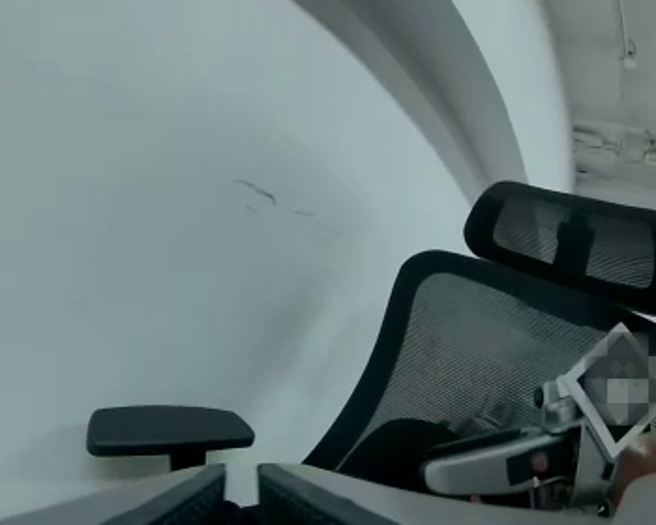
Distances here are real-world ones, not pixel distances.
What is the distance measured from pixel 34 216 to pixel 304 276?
426 mm

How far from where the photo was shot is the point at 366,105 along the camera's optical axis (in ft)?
1.85

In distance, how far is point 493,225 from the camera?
0.49 m

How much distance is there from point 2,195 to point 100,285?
161 millimetres

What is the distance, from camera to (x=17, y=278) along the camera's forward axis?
20.0cm

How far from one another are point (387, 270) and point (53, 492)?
835 millimetres

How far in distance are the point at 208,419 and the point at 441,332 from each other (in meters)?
0.40

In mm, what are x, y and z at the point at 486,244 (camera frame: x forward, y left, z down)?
(495, -271, -37)

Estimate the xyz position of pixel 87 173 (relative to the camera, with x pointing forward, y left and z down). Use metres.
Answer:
(0.252, 0.263, -0.120)

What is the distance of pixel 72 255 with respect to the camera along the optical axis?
0.813ft

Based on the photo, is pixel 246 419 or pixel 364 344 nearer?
pixel 246 419

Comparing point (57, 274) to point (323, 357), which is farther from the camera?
point (323, 357)

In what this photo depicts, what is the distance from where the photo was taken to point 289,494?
0.07 meters

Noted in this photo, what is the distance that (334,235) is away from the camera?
0.56 metres

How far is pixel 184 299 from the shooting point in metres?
0.36

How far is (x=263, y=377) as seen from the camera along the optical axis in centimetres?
49.9

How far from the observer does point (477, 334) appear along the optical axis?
0.44 metres

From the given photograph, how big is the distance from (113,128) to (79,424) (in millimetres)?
418

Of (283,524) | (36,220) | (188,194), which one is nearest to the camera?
(283,524)

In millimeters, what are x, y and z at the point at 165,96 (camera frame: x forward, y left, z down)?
(306, 185, -221)

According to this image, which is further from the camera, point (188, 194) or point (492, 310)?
point (492, 310)

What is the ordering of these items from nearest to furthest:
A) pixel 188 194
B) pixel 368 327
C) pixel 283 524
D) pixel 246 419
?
pixel 283 524
pixel 188 194
pixel 246 419
pixel 368 327

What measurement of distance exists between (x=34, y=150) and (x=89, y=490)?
54.0cm
